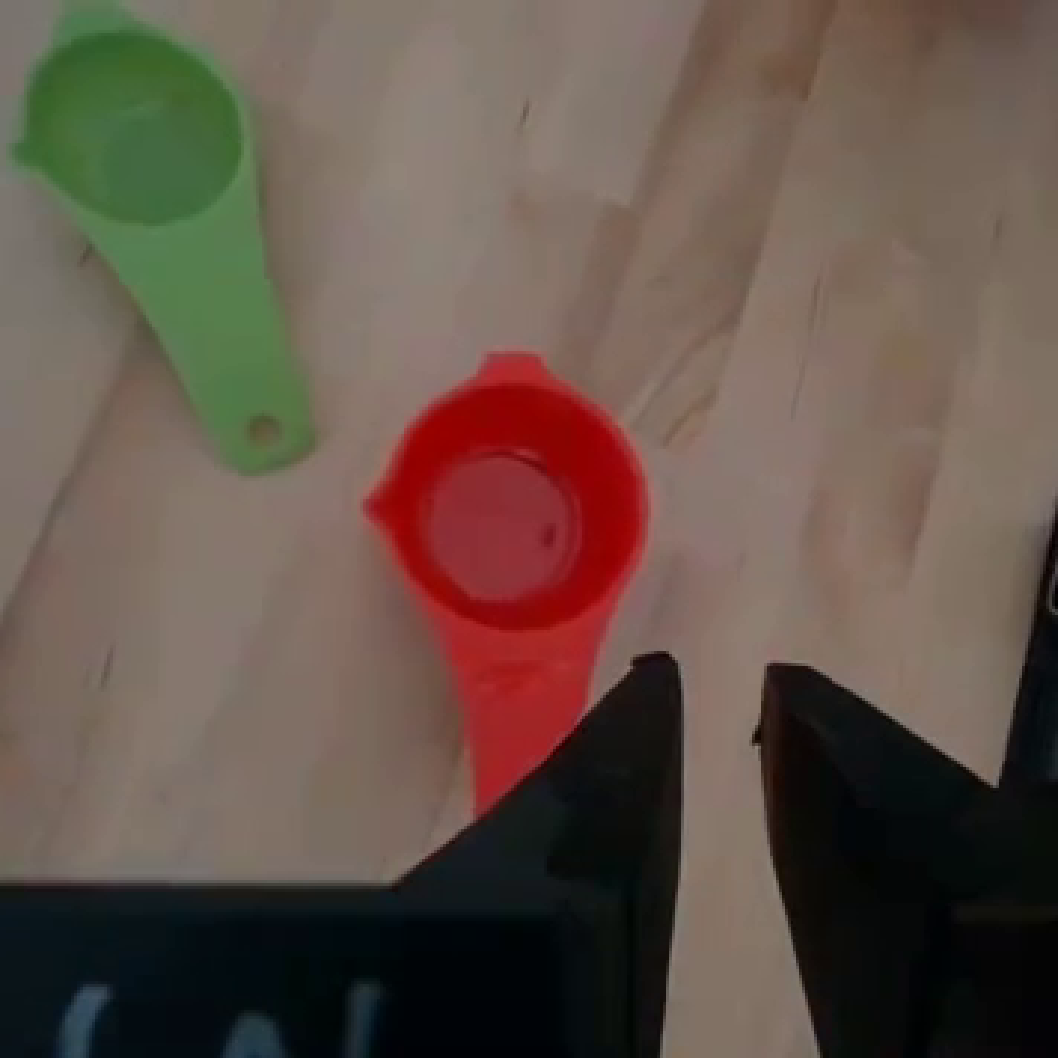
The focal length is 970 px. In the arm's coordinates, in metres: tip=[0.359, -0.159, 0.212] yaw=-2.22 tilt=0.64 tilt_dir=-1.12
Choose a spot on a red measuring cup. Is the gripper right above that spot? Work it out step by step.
Red measuring cup: at (506, 506)
Where the gripper would land: (489, 738)
Gap right in the image ≈ 0.008 m
Gap up in the image ≈ 0.075 m
Image right, in the arm's axes = (cos(yaw), sin(yaw)) = (cos(-2.22), sin(-2.22)) = (-0.605, -0.797)
Image up, in the arm's axes = (-sin(yaw), cos(yaw)) = (0.797, -0.605)
Move = gap right × image right + gap up × image up = 0.008 × (-0.605, -0.797) + 0.075 × (0.797, -0.605) = (0.055, -0.052) m
Goal = tip + move = (0.359, -0.159) + (0.055, -0.052) = (0.414, -0.211) m
Length of the move = √(0.055² + (-0.052)²) = 0.076 m
Lined up (within 0.02 m)? 0.076 ≥ 0.02, so no
